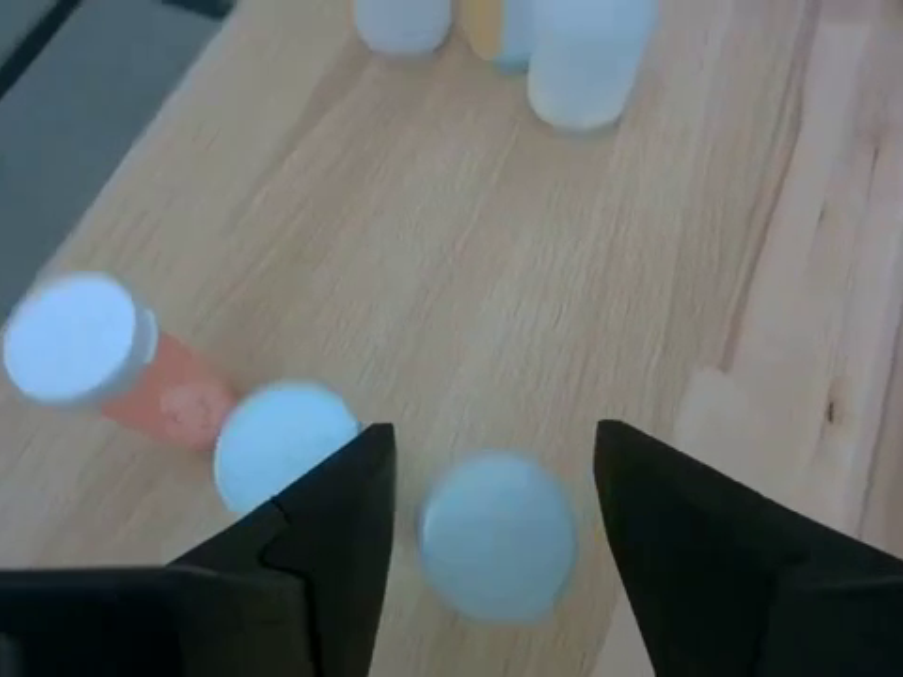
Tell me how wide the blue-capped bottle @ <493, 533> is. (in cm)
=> 2.5 cm
